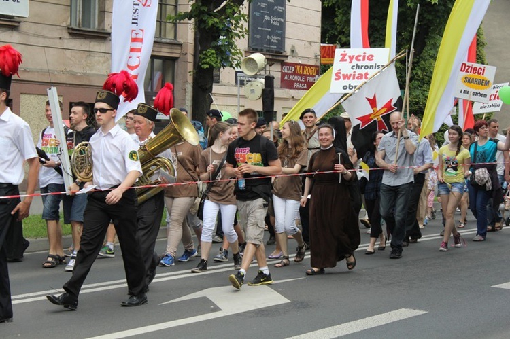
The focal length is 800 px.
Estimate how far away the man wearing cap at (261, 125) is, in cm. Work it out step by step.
Opposite edges: (263, 117), (258, 133)
True span ≈ 26.1 cm
Span in the image = √((263 − 258)² + (133 − 117)²) = 17 px
Depth = focal length × true span ÷ span in the image = 800 × 26.1 ÷ 17 = 1228.2 cm
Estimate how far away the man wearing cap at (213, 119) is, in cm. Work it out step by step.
Opposite edges: (210, 109), (210, 127)
True span ≈ 27.9 cm
Span in the image = 127 − 109 = 18 px
Depth = focal length × true span ÷ span in the image = 800 × 27.9 ÷ 18 = 1240.0 cm
